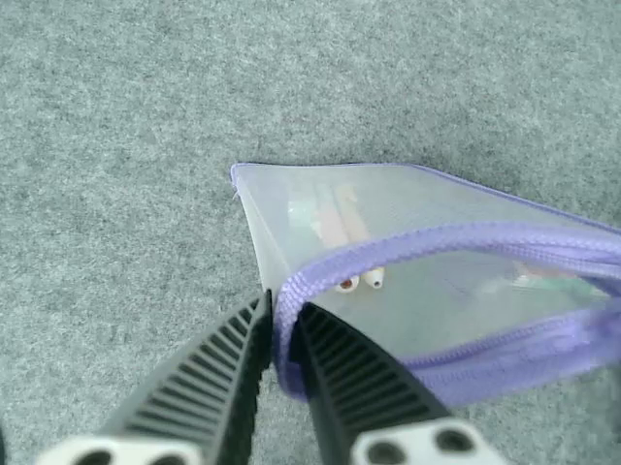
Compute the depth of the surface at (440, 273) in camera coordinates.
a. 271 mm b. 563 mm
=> a
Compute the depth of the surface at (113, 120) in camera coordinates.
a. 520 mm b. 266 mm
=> b
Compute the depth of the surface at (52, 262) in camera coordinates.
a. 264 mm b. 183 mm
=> a
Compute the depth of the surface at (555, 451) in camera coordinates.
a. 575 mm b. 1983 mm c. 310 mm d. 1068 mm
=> c
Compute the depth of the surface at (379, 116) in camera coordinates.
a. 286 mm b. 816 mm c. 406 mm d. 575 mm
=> a
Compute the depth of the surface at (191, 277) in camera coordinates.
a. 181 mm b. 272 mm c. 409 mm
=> b
